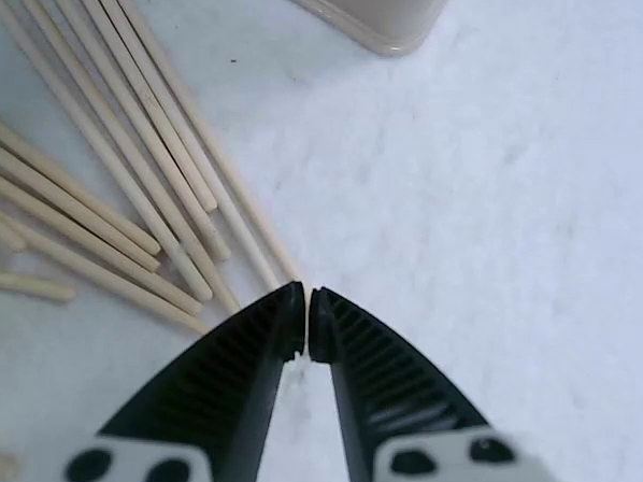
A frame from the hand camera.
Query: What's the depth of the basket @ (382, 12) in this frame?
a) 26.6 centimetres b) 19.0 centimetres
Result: b
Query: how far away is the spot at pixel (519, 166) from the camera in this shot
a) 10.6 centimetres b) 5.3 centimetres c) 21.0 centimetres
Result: c
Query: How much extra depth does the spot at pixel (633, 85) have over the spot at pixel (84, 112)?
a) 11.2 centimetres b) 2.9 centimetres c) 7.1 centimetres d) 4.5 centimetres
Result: d
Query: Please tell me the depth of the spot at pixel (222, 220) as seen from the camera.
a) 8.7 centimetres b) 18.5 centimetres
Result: b
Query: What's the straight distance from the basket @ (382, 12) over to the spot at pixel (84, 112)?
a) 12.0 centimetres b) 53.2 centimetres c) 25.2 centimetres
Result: a
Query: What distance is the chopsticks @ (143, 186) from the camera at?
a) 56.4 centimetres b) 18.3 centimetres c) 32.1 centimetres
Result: b
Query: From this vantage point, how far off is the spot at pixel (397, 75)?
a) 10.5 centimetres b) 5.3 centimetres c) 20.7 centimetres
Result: c
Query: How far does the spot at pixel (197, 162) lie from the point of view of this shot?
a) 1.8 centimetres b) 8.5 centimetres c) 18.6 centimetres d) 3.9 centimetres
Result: c
